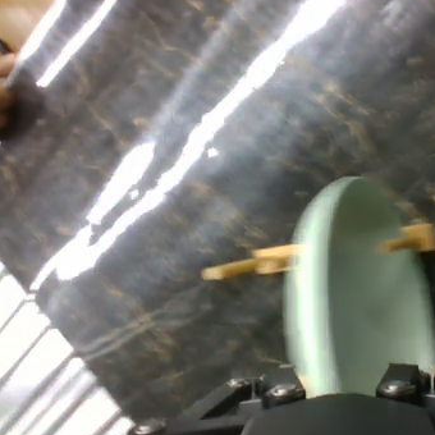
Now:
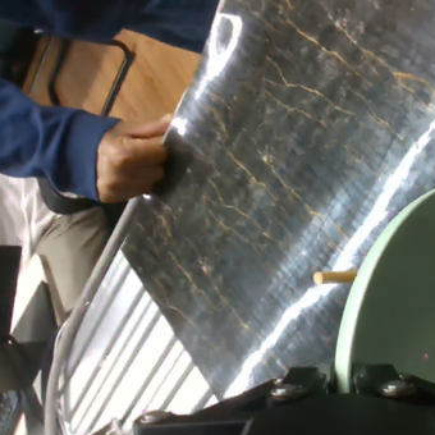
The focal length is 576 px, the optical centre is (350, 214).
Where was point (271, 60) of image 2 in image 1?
[147, 17]
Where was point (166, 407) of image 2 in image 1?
[13, 372]
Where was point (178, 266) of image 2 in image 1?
[27, 225]
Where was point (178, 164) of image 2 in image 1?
[25, 112]
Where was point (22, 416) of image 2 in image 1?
out of view
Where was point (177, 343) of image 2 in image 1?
[27, 305]
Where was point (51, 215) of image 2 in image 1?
out of view
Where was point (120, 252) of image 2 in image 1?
out of view
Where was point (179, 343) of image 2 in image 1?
[31, 306]
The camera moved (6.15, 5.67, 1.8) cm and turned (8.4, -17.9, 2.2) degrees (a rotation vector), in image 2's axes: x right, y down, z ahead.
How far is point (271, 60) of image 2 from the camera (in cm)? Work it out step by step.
In image 1: (147, 17)
Lens distortion: small
Without the rotation = (147, 17) rotated by (-8.4, 17.9, -2.2) degrees = (334, 120)
Shift in x = 334 - 271 = 63 px
Pixels from centre = 334 - 350 = -16 px
Depth = (focal length * move right - pixels from centre * move ahead) / shift = (576 * 6.15 - (-16) * 1.8) / 63 = (3542.4 - (-28.8)) / 63 = 3571.2 / 63 = 56.7 cm
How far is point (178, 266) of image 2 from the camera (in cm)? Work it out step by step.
In image 1: (27, 225)
Lens distortion: small
Without the rotation = (27, 225) rotated by (-8.4, 17.9, -2.2) degrees = (234, 313)
Shift in x = 234 - 178 = 56 px
Pixels from centre = 234 - 350 = -116 px
Depth = (focal length * move right - pixels from centre * move ahead) / shift = (576 * 6.15 - (-116) * 1.8) / 56 = (3542.4 - (-208.8)) / 56 = 3751.2 / 56 = 67.0 cm
